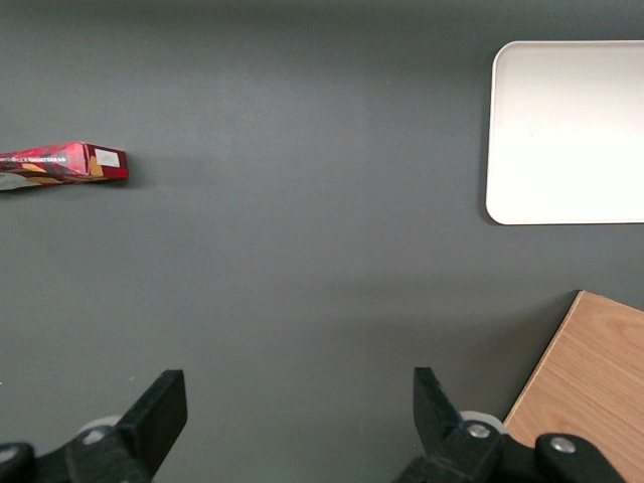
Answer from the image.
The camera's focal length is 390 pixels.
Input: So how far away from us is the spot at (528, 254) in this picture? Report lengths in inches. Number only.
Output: 24.4
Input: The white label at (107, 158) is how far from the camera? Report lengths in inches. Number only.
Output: 20.7
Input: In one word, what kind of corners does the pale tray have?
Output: Rounded
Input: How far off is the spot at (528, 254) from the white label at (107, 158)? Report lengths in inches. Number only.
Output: 25.2
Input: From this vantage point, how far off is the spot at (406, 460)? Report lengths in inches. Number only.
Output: 26.7
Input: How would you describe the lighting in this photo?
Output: The lighting is soft and fairly dim, with gentle shadows beside the objects.
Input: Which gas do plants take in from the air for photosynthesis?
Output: Plants take in carbon dioxide for photosynthesis.
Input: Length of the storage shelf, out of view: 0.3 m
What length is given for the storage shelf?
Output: 0.3 m
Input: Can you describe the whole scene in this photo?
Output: A plain grey surface holds a red patterned package on the left, a pale tray at the upper right and a piece with a wood-grain finish at the lower right. Two black gripper fingers reach in from the bottom edge. Most of the middle of the surface is empty.
